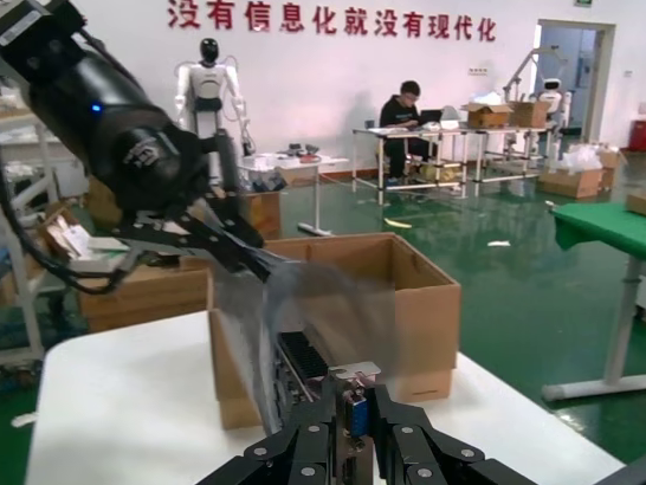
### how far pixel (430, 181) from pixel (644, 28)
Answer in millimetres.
About 3947 mm.

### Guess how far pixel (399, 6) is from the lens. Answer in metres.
Roughly 5.044 m.

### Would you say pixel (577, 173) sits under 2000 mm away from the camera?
no

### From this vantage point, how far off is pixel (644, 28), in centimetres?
601.5 cm or so.

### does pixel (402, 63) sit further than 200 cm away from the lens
yes

